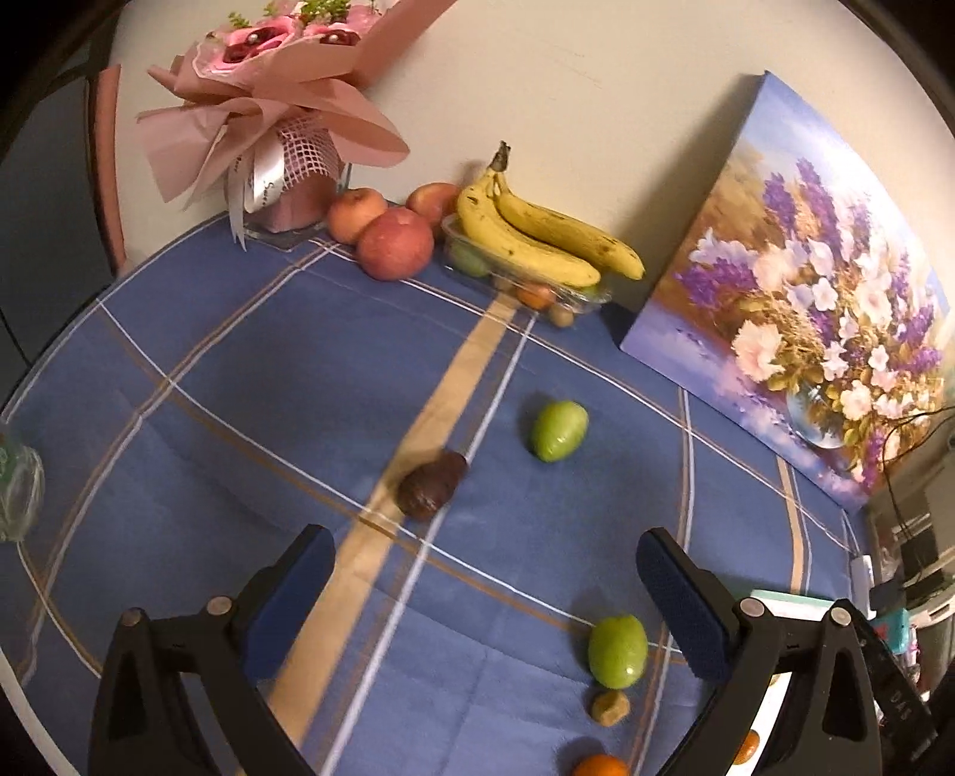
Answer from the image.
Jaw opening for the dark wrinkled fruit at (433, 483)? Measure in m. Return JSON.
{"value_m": 0.026}

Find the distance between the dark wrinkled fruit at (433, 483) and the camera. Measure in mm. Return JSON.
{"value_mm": 207}

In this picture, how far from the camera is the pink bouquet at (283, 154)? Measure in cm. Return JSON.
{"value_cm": 20.8}

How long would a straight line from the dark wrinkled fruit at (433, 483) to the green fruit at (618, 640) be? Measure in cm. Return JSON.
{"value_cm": 14.6}

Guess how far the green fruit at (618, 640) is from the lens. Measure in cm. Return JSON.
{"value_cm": 17.8}

